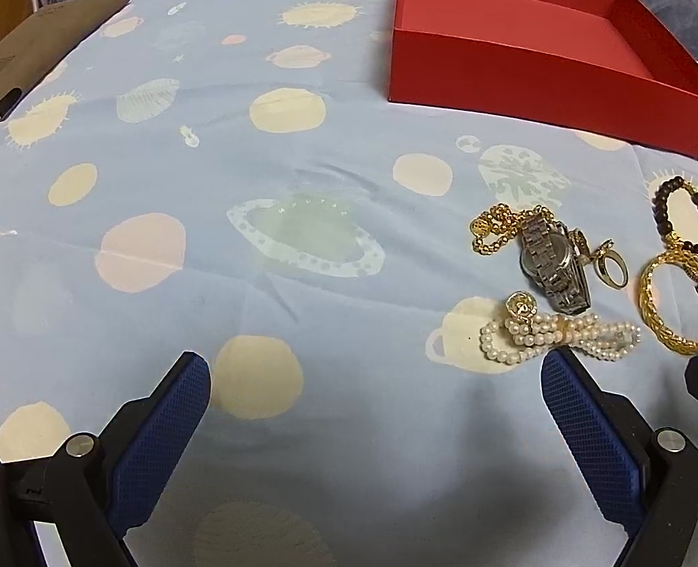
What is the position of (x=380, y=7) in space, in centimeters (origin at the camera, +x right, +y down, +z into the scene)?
(2.4, -24.0, 30.9)

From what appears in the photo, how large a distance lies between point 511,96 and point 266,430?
21.8 cm

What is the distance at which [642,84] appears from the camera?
183 mm

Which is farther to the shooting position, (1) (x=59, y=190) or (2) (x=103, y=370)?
(1) (x=59, y=190)

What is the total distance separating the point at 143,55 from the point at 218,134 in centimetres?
14.3

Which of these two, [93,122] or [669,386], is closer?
[669,386]

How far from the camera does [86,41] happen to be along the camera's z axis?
0.968ft

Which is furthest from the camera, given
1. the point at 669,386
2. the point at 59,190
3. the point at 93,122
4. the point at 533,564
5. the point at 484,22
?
the point at 484,22

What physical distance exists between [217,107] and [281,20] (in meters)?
0.127

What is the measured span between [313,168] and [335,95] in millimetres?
65

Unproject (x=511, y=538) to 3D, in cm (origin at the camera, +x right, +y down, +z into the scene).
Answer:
(5.4, 9.2, 12.0)

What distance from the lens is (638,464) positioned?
6.1 cm

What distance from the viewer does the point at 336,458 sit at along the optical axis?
13.7cm

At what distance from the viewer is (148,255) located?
0.584 ft

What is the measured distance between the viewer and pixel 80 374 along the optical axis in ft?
0.486

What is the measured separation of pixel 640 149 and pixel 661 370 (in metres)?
0.160

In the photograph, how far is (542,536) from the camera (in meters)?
0.119

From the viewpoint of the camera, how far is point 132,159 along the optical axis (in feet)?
0.689

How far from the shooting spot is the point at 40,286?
16.8 centimetres

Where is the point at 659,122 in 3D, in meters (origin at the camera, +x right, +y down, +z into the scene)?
(0.203, -0.101, 0.203)

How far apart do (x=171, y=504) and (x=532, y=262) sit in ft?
0.575

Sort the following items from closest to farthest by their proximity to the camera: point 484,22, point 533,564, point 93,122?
1. point 533,564
2. point 93,122
3. point 484,22

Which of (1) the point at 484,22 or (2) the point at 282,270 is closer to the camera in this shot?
(2) the point at 282,270
